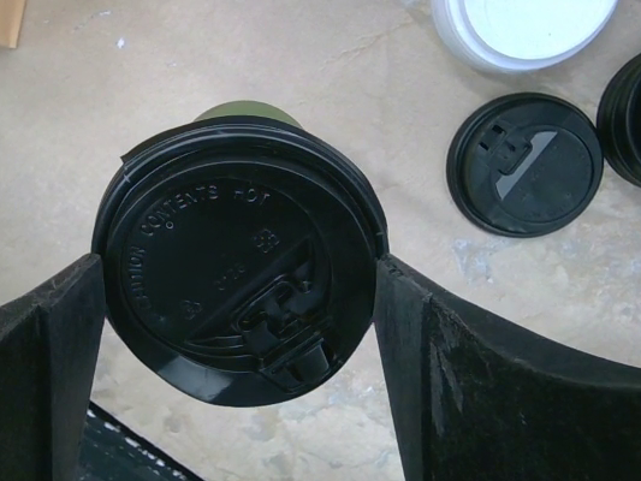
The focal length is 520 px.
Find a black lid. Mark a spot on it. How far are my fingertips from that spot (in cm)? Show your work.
Where the fingertips would meet: at (239, 264), depth ≈ 15.0 cm
Black lid: at (523, 154), depth ≈ 31.1 cm
Forward = object depth - fingertip depth = 31.1 - 15.0 = 16.1 cm
Right of the fingertips ≈ 16.8 cm
Down from the fingertips ≈ -4.9 cm
Straight-line distance = √(forward² + right² + down²) = √(16.1² + 16.8² + (-4.9)²) = 23.8 cm
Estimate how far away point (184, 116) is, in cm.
34.6
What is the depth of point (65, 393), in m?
0.110
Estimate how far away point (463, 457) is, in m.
0.086
